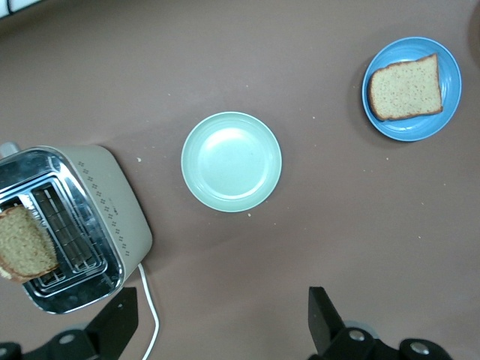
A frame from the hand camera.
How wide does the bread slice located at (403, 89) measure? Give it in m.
around 0.14m
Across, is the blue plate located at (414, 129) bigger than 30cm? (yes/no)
no
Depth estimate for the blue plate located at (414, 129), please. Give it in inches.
around 23in
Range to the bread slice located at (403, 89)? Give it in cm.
around 56cm
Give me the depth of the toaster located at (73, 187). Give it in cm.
around 42cm
